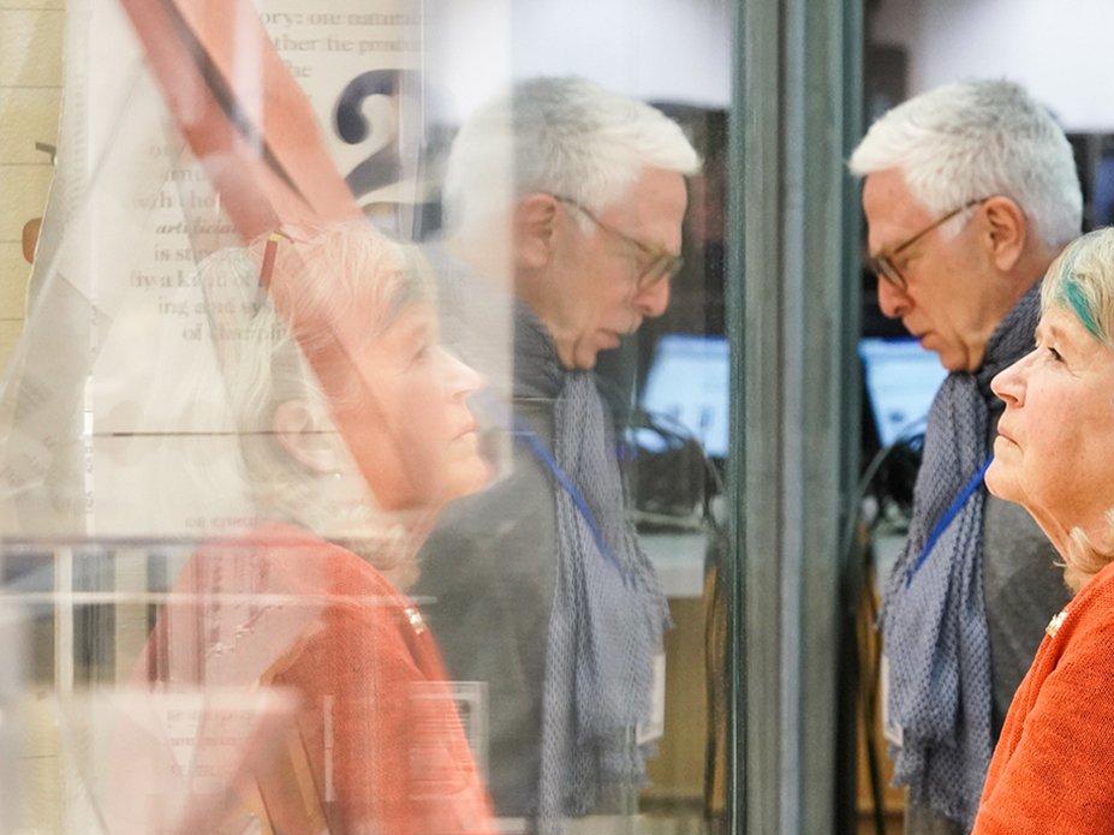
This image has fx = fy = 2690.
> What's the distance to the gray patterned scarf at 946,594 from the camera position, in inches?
About 132.9 inches.
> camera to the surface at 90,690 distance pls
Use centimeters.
I'd say 137.2 centimeters.
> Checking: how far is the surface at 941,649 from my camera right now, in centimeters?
338.8 centimeters or so.
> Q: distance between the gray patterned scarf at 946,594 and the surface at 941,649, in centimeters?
~7.1 centimeters
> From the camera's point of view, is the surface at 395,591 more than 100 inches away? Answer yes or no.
No
